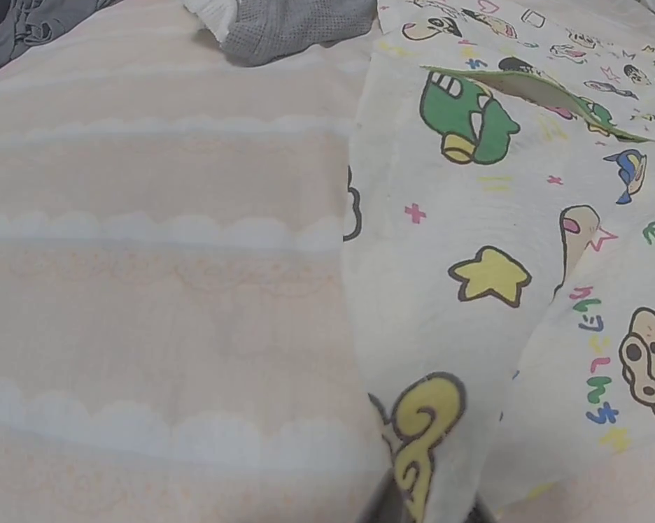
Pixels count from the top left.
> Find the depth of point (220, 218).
From where the picture was taken, point (220, 218) is about 15 cm away.
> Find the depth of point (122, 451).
From where the picture was taken, point (122, 451) is about 10 cm away.
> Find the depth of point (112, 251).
From where the picture was taken, point (112, 251) is about 14 cm away.
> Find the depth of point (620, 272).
From where the picture was taken, point (620, 272) is about 12 cm away.
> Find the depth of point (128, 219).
From where the picture was taken, point (128, 219) is about 15 cm away.
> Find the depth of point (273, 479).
From where the picture was taken, point (273, 479) is about 9 cm away.
